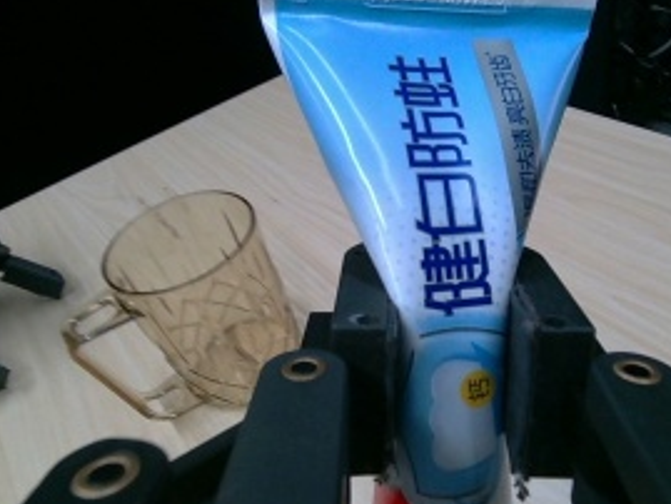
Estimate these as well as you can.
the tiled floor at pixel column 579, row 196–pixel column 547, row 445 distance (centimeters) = No tiled floor in this image.
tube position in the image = column 445, row 180
